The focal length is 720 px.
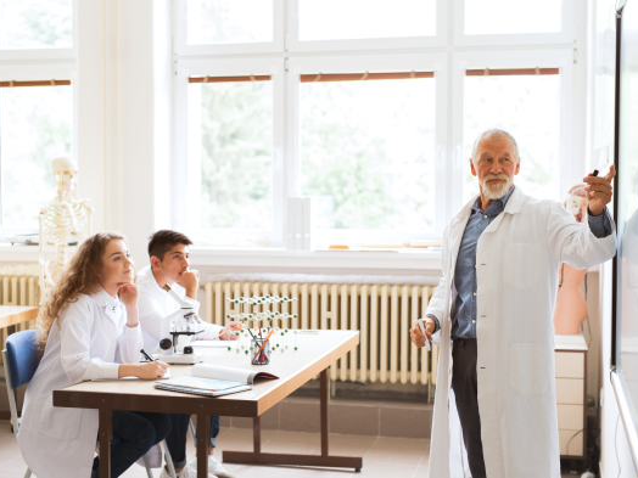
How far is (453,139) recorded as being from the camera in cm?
441

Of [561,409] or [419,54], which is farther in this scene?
[419,54]

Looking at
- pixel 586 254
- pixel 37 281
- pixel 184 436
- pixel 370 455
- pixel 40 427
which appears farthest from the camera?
pixel 37 281

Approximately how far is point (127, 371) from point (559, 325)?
7.74 ft

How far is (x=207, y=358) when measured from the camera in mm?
2890

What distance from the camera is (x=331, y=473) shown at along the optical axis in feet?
12.0

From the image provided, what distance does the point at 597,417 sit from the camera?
370cm

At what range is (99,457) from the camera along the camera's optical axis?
8.09 ft

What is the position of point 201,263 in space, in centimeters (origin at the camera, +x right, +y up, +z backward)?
(-74, -15, -450)

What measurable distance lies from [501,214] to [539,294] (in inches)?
12.2

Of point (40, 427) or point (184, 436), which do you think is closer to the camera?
point (40, 427)

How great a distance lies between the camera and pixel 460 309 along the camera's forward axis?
8.51 feet

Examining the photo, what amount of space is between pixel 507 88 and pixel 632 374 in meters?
3.11

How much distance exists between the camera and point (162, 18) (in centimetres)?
463

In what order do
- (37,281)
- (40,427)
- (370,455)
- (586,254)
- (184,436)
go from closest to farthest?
(586,254) < (40,427) < (184,436) < (370,455) < (37,281)

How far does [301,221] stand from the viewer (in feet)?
14.4

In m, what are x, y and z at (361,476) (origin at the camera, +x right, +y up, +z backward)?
(0.21, -1.20, -3.63)

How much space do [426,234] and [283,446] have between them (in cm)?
156

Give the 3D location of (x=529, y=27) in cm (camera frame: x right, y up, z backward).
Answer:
(127, 128, -436)

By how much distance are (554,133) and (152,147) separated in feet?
8.10

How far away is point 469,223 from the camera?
106 inches

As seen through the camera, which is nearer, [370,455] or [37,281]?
[370,455]

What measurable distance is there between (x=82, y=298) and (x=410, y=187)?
2.42 metres
